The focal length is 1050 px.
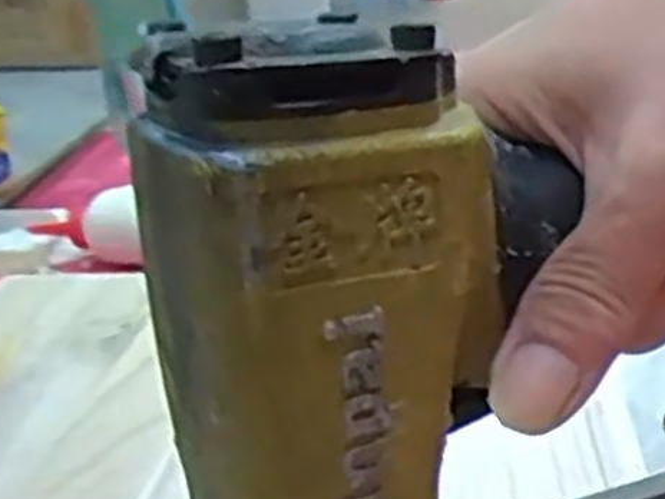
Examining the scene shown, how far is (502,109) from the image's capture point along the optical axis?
0.220m

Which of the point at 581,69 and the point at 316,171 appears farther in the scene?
the point at 581,69

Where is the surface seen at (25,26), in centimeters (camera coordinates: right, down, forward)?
(-34.5, -25.2, 121.6)

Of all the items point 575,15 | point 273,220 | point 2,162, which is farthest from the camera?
point 2,162

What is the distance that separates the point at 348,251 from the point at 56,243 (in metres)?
0.615

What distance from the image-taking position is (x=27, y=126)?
104.8 cm

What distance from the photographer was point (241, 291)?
0.177 m

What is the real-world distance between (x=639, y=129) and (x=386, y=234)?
58mm

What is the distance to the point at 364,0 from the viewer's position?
1506 millimetres

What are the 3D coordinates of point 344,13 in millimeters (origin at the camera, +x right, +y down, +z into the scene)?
(17, -335, 1491)

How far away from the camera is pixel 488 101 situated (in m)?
0.220

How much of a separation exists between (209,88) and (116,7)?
805mm

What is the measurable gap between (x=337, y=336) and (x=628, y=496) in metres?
0.116

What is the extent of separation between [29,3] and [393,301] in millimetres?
1110

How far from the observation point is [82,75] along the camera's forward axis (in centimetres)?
120.6

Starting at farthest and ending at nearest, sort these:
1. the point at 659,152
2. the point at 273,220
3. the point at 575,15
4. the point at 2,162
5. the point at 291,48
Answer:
the point at 291,48 → the point at 2,162 → the point at 575,15 → the point at 659,152 → the point at 273,220

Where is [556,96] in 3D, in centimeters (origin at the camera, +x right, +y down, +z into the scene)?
(4.6, -3.1, 21.4)

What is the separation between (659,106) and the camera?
7.91 inches

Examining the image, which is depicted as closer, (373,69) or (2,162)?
(373,69)

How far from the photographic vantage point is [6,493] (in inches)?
18.12

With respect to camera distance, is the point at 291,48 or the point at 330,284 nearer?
the point at 330,284

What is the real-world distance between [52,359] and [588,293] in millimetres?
414

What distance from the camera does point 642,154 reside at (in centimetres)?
20.0
